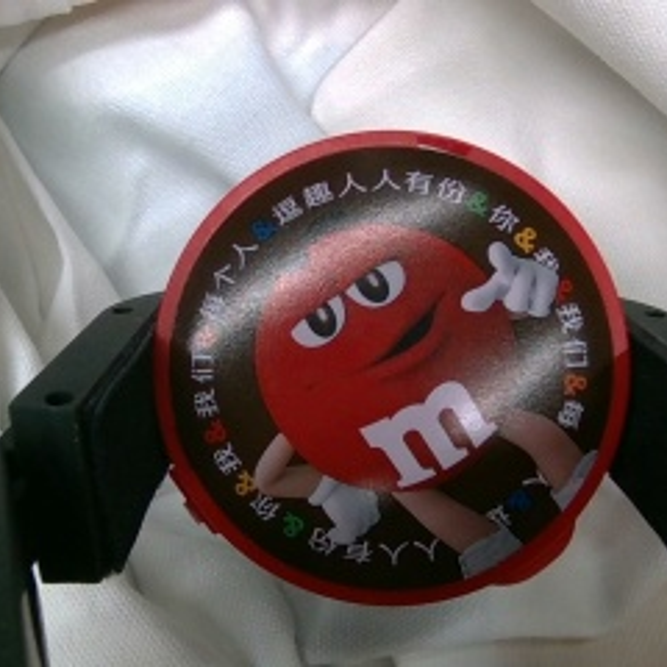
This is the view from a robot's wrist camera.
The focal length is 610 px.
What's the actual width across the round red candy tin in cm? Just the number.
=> 5.8
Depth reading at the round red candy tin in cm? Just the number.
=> 7.3
